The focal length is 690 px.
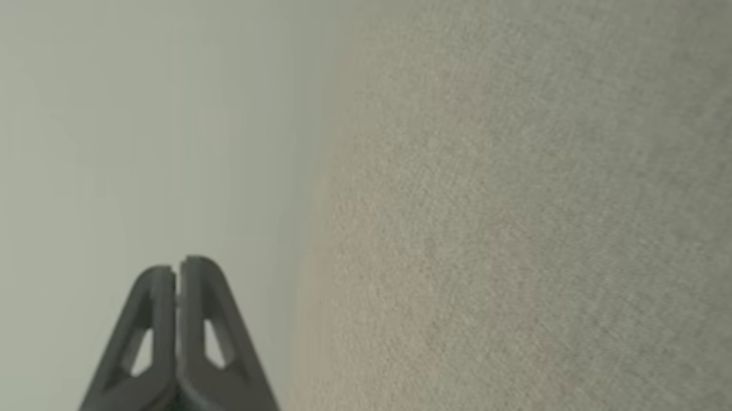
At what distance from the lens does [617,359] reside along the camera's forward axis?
0.193 metres

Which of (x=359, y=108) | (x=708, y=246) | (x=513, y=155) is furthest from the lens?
(x=359, y=108)

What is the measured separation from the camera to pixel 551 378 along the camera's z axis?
0.710 ft

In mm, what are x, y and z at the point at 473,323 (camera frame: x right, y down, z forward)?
(35, 41, 256)

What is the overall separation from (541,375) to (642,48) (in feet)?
0.311

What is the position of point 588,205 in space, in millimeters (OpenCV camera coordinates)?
(56, 0, 203)

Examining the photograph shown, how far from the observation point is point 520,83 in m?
0.229

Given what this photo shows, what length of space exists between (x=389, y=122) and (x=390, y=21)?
4.6 centimetres

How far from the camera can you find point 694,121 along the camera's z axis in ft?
0.565

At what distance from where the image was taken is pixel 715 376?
16.9 cm

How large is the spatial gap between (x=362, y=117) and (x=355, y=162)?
24 millimetres

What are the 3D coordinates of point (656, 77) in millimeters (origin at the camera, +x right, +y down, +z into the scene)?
(64, -29, 181)

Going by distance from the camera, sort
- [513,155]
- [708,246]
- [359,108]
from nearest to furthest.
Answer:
[708,246] < [513,155] < [359,108]

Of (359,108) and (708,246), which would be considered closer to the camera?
(708,246)

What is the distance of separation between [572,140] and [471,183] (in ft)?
0.172

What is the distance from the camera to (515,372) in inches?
9.16

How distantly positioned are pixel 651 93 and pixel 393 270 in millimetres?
157

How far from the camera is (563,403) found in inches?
8.35

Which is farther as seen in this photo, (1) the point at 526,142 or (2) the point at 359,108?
(2) the point at 359,108

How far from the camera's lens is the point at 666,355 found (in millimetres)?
180

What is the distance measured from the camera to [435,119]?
28.3 cm

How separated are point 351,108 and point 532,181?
17.0cm
